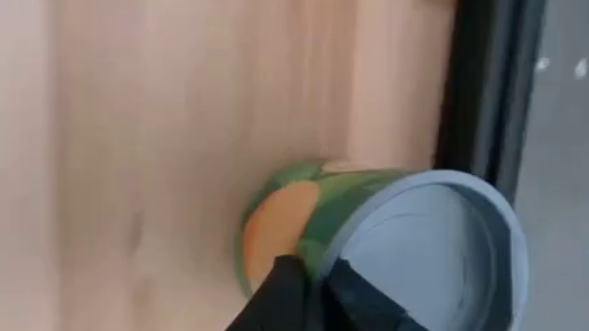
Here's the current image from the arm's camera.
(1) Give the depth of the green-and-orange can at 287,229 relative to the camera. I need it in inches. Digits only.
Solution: 4.5
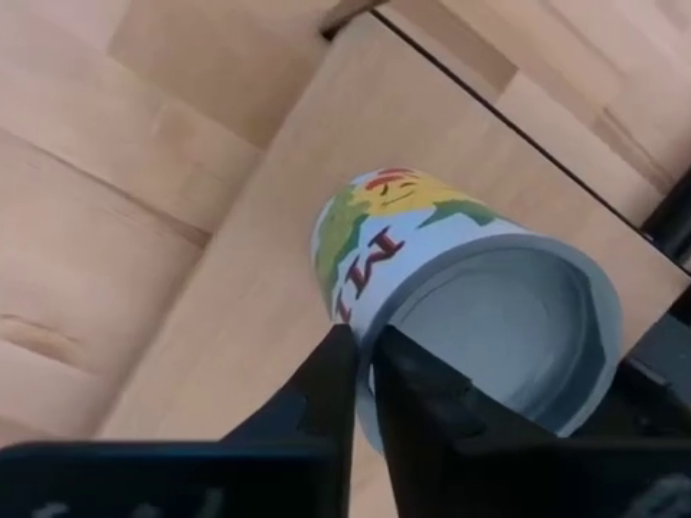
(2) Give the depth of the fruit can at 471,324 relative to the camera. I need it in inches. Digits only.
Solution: 4.6
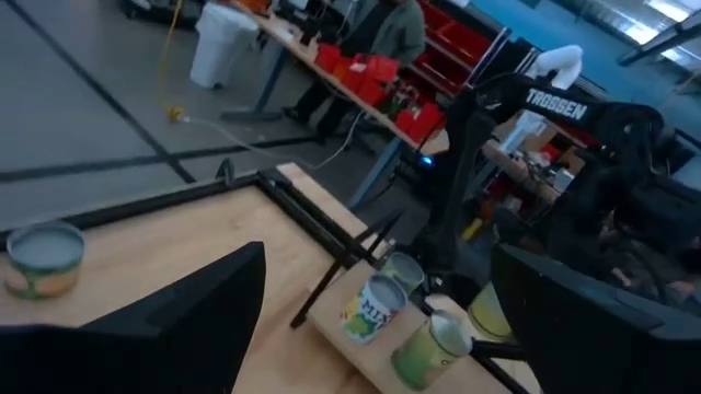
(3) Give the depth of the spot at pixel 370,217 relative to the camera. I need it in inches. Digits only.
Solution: 109.0
